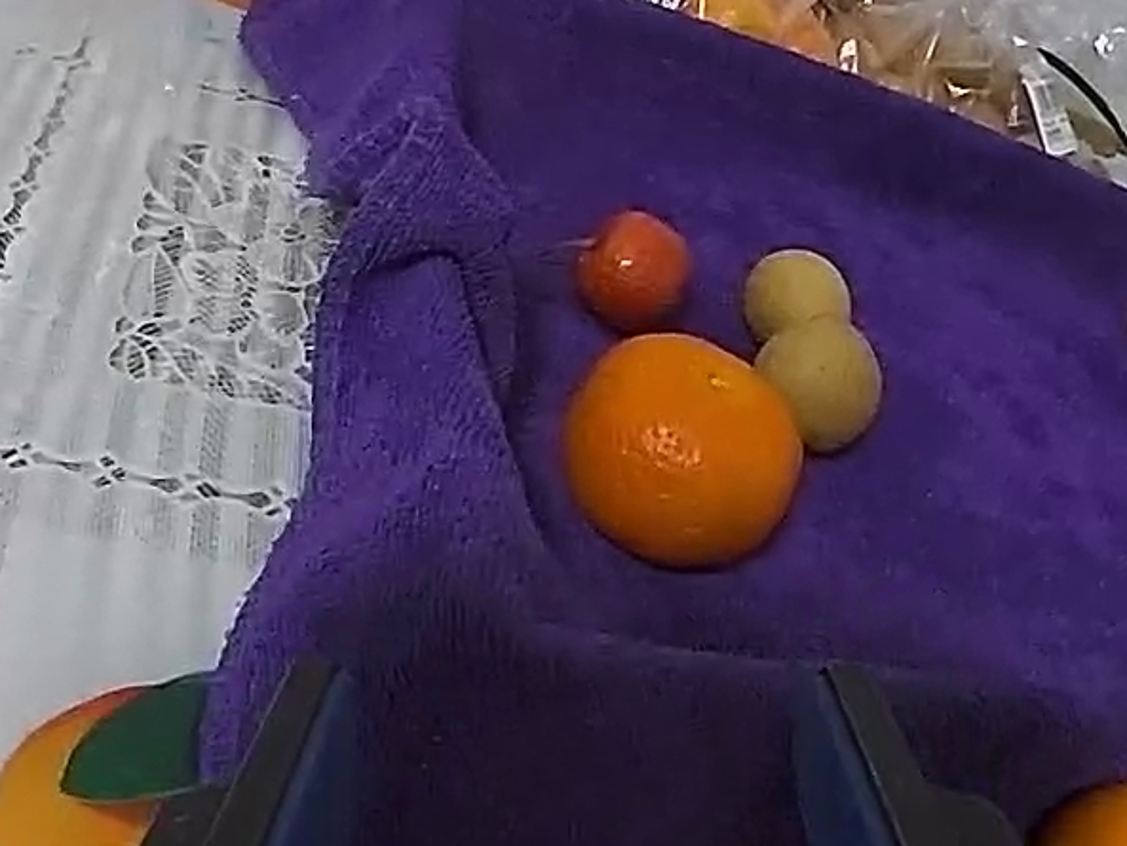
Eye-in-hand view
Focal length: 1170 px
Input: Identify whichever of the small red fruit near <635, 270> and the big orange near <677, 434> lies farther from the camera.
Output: That's the small red fruit.
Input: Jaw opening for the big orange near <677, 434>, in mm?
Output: Around 40 mm across.
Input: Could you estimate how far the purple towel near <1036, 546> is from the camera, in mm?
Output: Estimated at 247 mm.
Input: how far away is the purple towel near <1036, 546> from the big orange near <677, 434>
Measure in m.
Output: Roughly 0.111 m.
